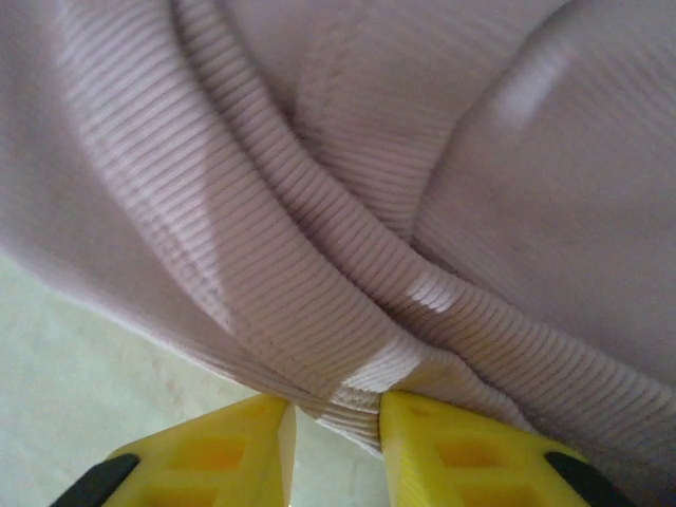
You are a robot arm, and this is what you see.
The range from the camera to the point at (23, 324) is 104 millimetres.
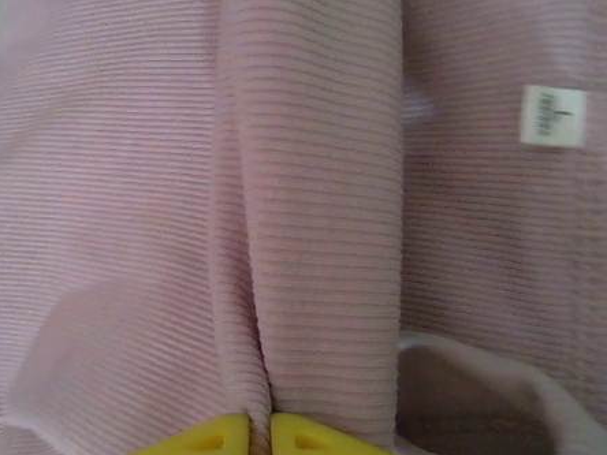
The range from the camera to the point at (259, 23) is 96 millimetres.
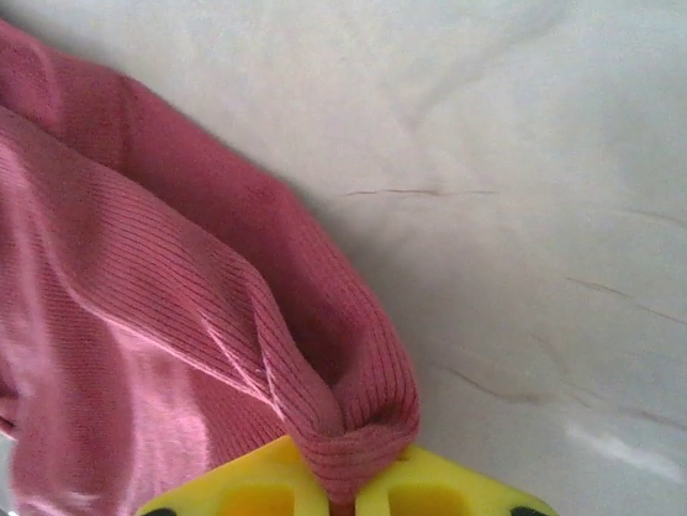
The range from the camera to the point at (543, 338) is 111 millimetres.
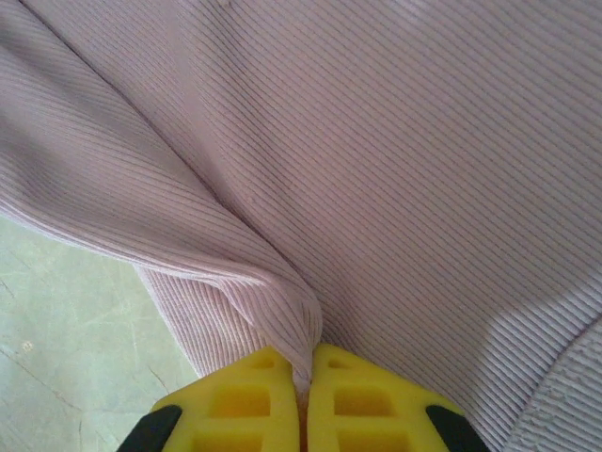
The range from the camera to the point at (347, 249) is 93 millimetres.
